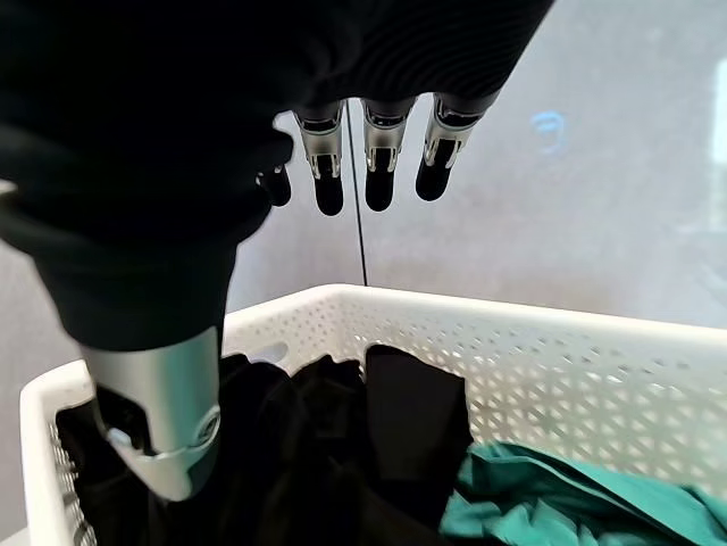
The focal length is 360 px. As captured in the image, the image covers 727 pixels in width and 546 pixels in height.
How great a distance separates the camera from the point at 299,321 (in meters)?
0.318

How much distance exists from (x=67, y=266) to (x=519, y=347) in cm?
26.5

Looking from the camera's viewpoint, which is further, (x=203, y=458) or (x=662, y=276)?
(x=662, y=276)

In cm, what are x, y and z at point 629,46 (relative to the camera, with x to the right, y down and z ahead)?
(29.6, -25.0, 36.7)

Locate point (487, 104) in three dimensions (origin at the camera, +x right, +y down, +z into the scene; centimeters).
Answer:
(3.8, -4.9, 9.6)

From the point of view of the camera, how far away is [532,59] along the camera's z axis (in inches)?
16.49

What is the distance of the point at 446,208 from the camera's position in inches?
20.31

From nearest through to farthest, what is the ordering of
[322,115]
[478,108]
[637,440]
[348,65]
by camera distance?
[348,65] < [478,108] < [322,115] < [637,440]

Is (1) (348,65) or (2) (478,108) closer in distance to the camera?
(1) (348,65)

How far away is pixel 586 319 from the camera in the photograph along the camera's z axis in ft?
0.746

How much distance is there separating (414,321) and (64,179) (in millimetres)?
292

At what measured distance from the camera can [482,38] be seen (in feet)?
0.217

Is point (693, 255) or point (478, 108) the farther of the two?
point (693, 255)

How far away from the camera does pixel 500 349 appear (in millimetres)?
264

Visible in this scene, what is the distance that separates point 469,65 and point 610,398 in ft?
0.752

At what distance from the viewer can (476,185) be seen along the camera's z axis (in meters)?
0.486

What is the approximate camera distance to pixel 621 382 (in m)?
0.213

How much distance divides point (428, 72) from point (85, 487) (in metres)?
0.223

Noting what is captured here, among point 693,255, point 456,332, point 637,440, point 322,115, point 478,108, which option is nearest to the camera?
point 478,108

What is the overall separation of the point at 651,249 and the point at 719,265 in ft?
0.201

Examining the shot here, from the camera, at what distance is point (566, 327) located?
233 mm

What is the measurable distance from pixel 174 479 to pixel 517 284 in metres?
0.489

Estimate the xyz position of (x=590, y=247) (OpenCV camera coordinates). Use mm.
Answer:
(295, -49, 431)
